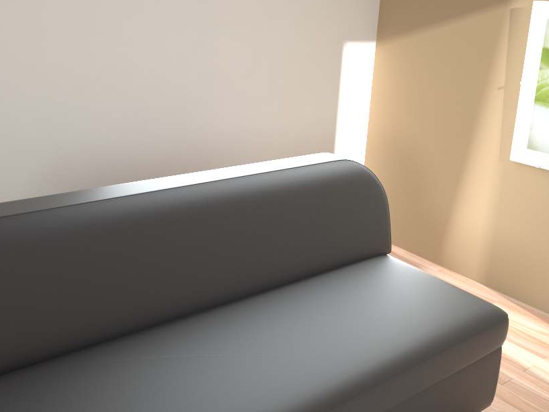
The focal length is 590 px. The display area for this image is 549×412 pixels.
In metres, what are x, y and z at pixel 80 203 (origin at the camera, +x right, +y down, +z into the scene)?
(-0.62, -0.01, 1.88)

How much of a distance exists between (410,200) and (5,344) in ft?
8.77

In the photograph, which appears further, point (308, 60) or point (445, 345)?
point (308, 60)

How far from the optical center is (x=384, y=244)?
2.57m

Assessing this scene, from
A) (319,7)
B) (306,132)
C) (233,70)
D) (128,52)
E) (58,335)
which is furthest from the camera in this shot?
(306,132)

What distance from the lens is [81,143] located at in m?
2.69

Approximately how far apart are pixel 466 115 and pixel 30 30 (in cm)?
231

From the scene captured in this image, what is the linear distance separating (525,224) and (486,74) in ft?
2.69

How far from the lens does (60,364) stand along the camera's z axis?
169 cm

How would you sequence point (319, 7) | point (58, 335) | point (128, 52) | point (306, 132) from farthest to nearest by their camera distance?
point (306, 132), point (319, 7), point (128, 52), point (58, 335)

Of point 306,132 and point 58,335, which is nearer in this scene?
point 58,335

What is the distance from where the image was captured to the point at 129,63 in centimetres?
271

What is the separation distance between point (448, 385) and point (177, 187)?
3.74 feet

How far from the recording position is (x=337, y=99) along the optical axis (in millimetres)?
3654

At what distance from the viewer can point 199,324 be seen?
1942 millimetres

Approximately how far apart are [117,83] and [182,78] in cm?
35

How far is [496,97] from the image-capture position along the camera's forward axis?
10.4 ft

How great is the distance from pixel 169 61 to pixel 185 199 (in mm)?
1060

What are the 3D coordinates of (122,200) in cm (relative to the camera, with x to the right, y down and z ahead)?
(-50, -2, 195)

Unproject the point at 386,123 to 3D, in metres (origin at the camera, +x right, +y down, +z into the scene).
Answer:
(0.72, -0.53, 3.78)

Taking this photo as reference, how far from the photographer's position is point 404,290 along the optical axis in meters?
2.26

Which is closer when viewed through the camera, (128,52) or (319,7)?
(128,52)

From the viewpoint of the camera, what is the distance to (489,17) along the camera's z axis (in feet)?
10.2
